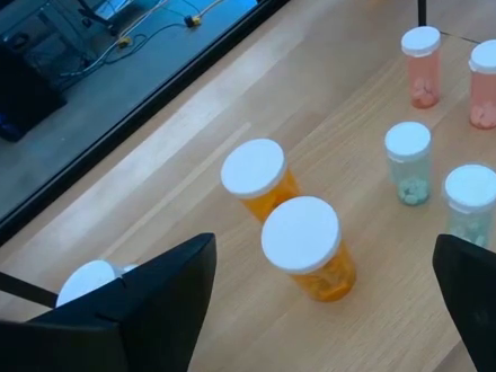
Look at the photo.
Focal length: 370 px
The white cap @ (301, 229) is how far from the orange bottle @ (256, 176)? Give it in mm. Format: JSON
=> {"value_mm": 53}
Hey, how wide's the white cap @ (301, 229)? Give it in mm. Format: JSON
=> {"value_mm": 44}
